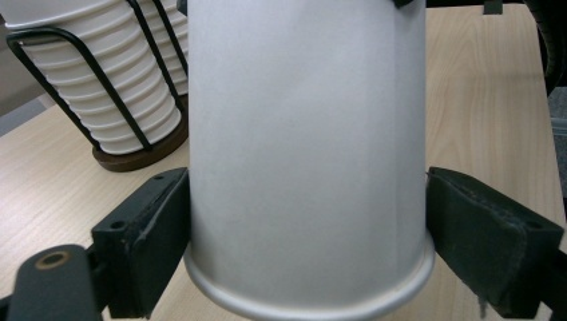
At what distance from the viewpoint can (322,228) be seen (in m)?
0.066

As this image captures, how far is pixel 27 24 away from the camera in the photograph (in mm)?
201

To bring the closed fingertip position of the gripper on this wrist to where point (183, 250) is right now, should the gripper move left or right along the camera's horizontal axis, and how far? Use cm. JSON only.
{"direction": "left", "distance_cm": 3.9}

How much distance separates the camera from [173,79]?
1.056 feet

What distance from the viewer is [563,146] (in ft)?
2.961

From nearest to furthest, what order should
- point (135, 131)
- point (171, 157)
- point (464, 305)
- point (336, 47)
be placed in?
point (336, 47)
point (464, 305)
point (135, 131)
point (171, 157)

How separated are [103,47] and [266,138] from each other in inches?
8.61

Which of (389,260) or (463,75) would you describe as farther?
(463,75)

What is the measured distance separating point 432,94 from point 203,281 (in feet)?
0.887

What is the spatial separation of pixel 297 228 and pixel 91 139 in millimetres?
287

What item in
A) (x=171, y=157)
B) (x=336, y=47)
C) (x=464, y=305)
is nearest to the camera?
(x=336, y=47)

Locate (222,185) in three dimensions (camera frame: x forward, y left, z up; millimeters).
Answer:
(71, 15, -6)

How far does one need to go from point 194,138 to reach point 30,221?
0.271 m

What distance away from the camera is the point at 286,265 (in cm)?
6.8

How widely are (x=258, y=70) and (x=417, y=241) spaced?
0.198 ft

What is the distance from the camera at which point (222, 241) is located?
0.074 metres

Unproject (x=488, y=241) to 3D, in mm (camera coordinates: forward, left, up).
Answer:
(67, -48, -19)

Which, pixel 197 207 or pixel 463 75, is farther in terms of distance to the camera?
pixel 463 75

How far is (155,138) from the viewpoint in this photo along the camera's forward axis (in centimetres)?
27.6

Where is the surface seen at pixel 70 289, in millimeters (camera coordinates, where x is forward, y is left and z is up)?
(52, 38, -23)

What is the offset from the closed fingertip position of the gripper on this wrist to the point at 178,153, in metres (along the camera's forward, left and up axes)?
(0.170, 0.112, 0.015)

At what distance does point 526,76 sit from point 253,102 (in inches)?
12.12

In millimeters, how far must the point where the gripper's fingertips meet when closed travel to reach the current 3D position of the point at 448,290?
104

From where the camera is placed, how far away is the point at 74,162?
0.308 meters

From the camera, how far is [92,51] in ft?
0.706

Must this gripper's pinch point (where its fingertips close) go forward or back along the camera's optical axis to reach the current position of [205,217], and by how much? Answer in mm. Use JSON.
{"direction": "back", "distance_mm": 37}

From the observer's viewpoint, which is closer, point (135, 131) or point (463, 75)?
point (135, 131)
